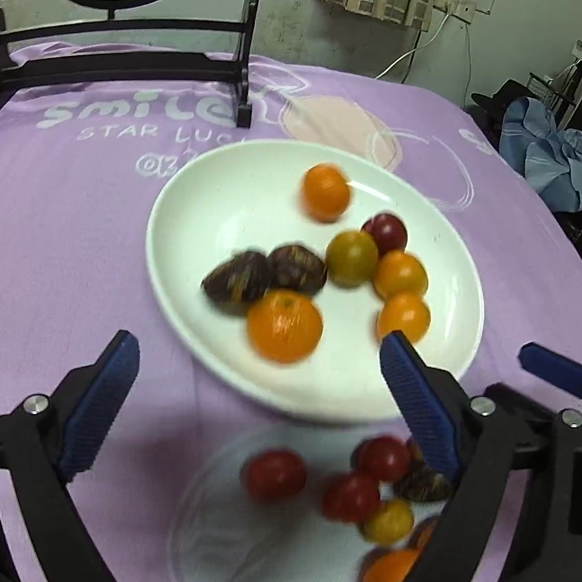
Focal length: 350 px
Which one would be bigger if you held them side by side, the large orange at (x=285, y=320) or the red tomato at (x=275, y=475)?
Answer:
large orange
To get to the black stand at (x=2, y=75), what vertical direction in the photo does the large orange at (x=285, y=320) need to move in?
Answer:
up
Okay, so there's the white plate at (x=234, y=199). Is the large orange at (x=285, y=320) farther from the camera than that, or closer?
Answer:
closer
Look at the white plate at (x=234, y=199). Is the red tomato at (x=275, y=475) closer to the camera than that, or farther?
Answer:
closer
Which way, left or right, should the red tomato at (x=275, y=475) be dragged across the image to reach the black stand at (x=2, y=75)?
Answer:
left
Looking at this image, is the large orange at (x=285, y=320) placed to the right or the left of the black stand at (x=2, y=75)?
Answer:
right
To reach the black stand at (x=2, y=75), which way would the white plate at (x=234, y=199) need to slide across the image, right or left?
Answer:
left
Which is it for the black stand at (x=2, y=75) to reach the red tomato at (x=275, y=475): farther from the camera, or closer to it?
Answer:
closer
